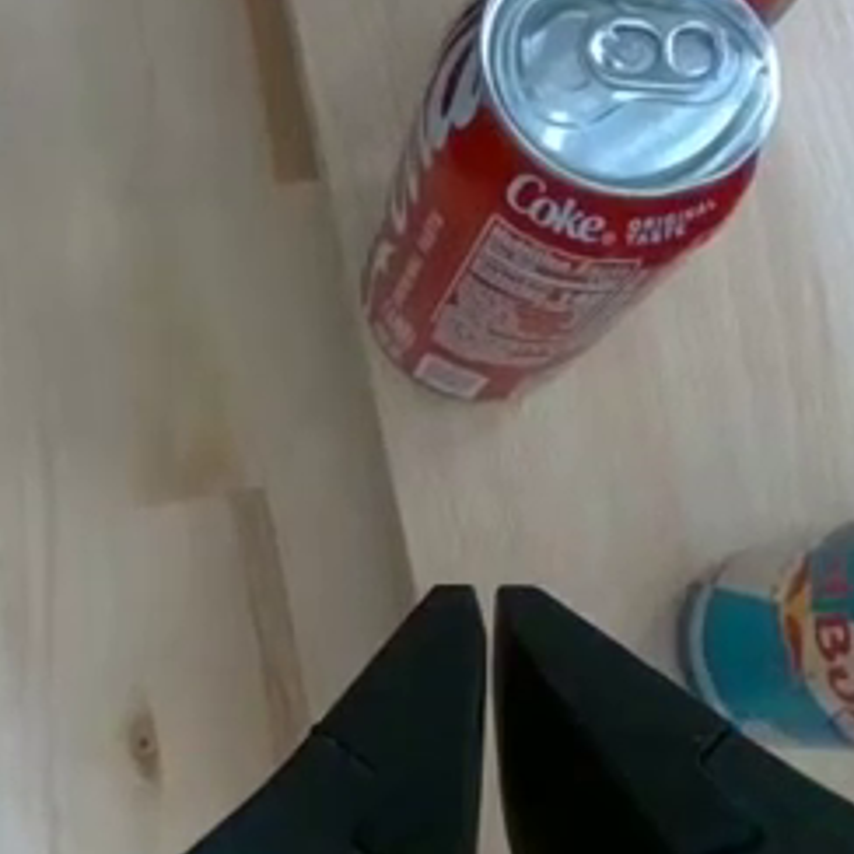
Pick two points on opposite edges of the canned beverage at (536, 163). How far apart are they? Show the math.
Real size ≈ 5.8 cm
Edge pixels: (420, 115), (708, 234)
Size in pixels = √((708 - 420)² + (234 - 115)²) = 312 px
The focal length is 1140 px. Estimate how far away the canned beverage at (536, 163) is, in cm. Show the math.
Depth = focal length × real size / size in pixels = 1140 × 5.8 / 312 = 21.2 cm
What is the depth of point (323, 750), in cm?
7.2
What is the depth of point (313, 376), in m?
0.354
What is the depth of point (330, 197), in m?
0.324
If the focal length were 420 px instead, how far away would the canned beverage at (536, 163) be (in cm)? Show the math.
Depth = focal length × real size / size in pixels = 420 × 5.8 / 312 = 7.8 cm
